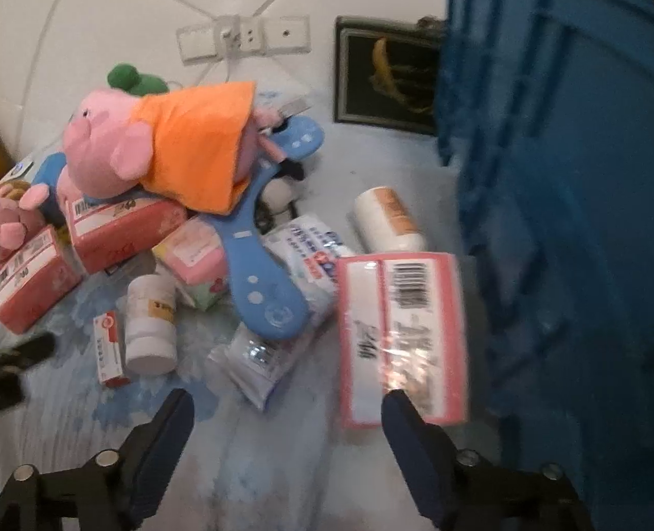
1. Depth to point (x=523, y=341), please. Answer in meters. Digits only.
0.133
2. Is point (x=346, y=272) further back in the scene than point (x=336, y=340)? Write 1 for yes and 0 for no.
0
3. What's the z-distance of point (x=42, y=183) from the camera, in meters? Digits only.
0.275
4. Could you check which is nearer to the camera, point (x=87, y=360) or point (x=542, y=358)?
point (x=542, y=358)
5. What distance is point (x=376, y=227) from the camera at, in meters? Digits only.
0.290
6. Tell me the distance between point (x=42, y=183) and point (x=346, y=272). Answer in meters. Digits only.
0.388
